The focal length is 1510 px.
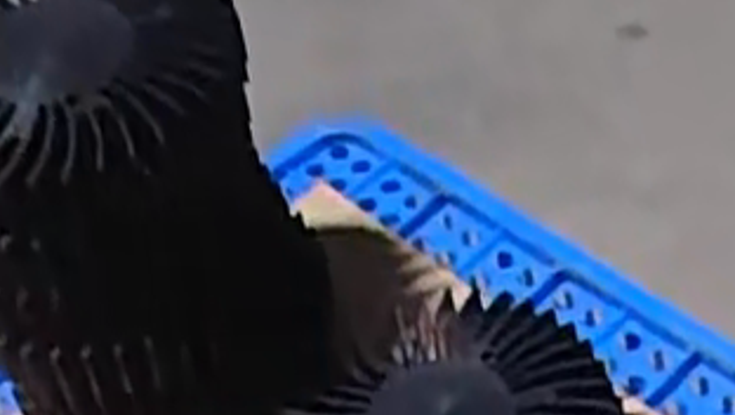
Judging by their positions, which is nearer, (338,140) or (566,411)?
(566,411)

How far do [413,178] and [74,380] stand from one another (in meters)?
0.257

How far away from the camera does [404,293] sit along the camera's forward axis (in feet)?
2.633

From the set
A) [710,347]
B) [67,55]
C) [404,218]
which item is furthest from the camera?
[404,218]

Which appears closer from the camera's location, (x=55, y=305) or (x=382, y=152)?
(x=55, y=305)

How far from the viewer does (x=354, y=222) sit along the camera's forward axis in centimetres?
83.1

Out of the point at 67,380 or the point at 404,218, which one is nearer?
the point at 67,380

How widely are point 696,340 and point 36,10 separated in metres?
0.355

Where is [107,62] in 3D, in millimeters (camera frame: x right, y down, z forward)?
(-107, -60, 639)

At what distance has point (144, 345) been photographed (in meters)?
0.679

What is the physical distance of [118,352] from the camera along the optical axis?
2.228ft

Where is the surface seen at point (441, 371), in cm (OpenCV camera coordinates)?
(3.5, 7.6, 70.0)

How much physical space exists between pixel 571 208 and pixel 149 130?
62.0cm

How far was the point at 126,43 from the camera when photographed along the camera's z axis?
641 mm

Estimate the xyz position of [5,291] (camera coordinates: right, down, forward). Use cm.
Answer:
(-15.2, 3.6, 65.3)

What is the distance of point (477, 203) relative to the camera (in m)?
0.840

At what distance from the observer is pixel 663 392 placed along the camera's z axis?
0.763 meters

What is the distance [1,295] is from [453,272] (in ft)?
0.826

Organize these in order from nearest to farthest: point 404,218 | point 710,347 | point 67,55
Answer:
1. point 67,55
2. point 710,347
3. point 404,218

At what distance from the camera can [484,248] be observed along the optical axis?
32.33 inches

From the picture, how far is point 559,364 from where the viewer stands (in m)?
0.687

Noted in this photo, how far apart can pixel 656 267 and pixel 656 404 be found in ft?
1.598

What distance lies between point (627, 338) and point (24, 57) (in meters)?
0.335
